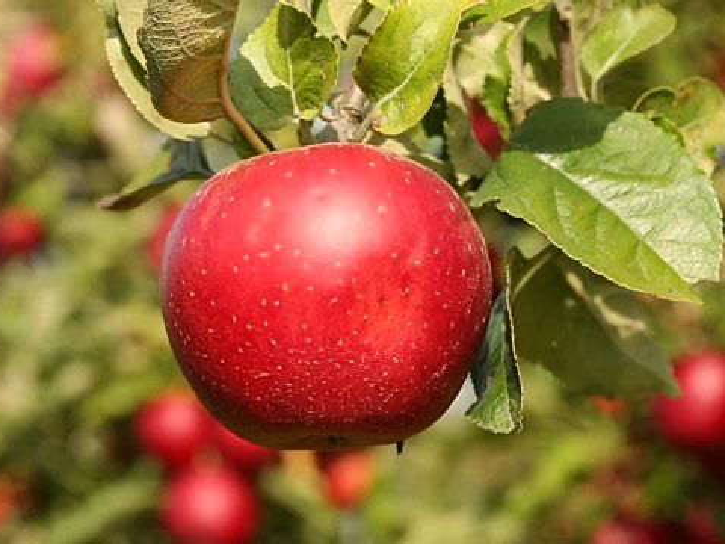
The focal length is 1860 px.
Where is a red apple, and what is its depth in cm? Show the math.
Pixel: (325, 295)
Edges: (162, 301), (488, 292)
Size in the image = √((488 - 162)² + (301 - 292)²) = 326 px
Actual size ≈ 7.8 cm
Depth = focal length · actual size / size in the image = 1860 · 7.8 / 326 = 44.5 cm
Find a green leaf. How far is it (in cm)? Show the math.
Pixel: (612, 195)
Edges: (512, 135), (721, 259)
Size in the image = √((721 - 512)² + (259 - 135)²) = 243 px
Actual size ≈ 5.8 cm
Depth = focal length · actual size / size in the image = 1860 · 5.8 / 243 = 44.4 cm
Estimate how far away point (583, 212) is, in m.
0.442
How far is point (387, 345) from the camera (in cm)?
44.2
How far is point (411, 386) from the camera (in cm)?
44.6
